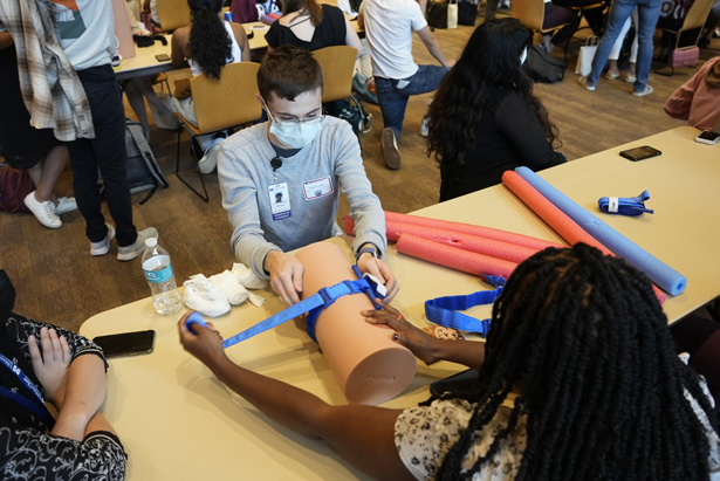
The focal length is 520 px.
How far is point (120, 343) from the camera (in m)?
1.245
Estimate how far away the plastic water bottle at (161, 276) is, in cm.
135.8
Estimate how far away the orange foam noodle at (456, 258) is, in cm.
145.8
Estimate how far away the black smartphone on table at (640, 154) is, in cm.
208.2
